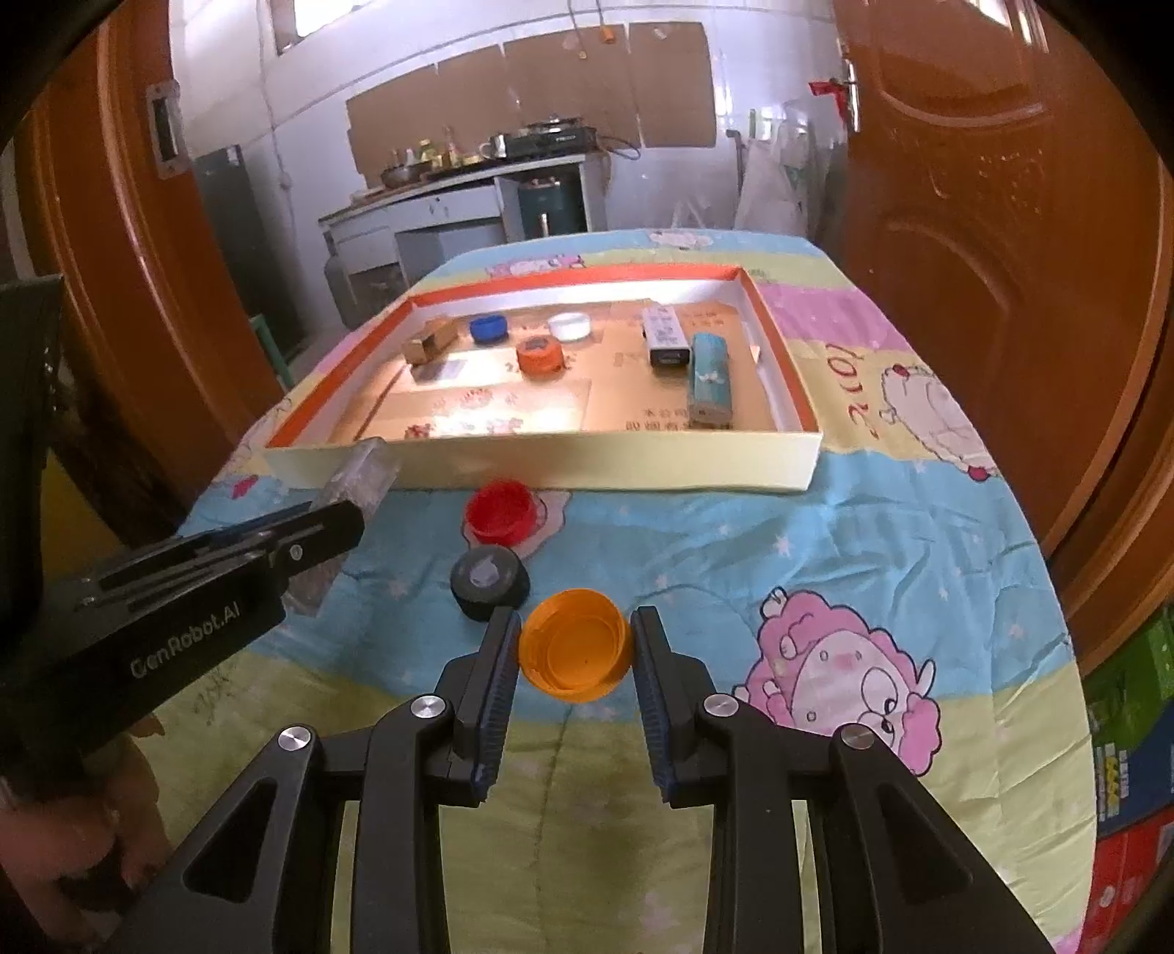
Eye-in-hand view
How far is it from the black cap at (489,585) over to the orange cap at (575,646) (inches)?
2.3 inches
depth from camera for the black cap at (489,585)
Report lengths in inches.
6.5 inches
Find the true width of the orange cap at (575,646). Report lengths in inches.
1.2 inches
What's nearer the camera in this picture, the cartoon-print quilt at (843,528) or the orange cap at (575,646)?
The orange cap
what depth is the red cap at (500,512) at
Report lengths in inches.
7.7 inches
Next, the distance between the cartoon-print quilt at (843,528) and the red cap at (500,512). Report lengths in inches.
5.9 inches
